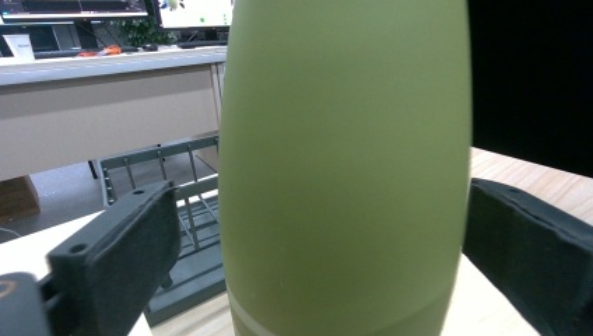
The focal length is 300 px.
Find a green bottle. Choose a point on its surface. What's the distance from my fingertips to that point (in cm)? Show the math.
Where the fingertips would meet: pixel (322, 188), depth ~ 11.4 cm
Green bottle: pixel (347, 132), depth ~ 5.4 cm
Forward = object depth - fingertip depth = 5.4 - 11.4 = -6.0 cm
Right of the fingertips ~ 0.0 cm
Down from the fingertips ~ -1.4 cm
Straight-line distance = sqrt(forward**2 + right**2 + down**2) = sqrt((-6.0)**2 + 0.0**2 + (-1.4)**2) = 6.2 cm
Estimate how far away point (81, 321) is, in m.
0.058
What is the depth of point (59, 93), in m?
1.184
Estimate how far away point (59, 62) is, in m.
1.177
